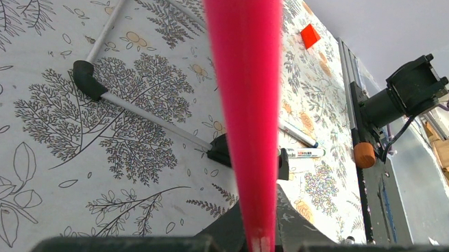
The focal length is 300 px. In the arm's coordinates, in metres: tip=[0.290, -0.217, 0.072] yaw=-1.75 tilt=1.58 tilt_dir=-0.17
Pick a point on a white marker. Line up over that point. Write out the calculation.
White marker: at (285, 126)
Where the gripper would land: (191, 233)
Error right in the picture ≈ 0.088 m
Error up in the picture ≈ 0.156 m
Picture right, in the arm's axes = (cos(yaw), sin(yaw)) = (cos(-1.75), sin(-1.75)) = (-0.178, -0.984)
Picture up, in the arm's axes = (-sin(yaw), cos(yaw)) = (0.984, -0.178)
Move = error right × picture right + error up × picture up = 0.088 × (-0.178, -0.984) + 0.156 × (0.984, -0.178) = (0.138, -0.114) m
New position = tip + move = (0.290, -0.217) + (0.138, -0.114) = (0.428, -0.331) m
Length of the move = √(0.138² + (-0.114)²) = 0.179 m
Lined up to begin with (within 0.02 m)? 0.179 ≥ 0.02, so no
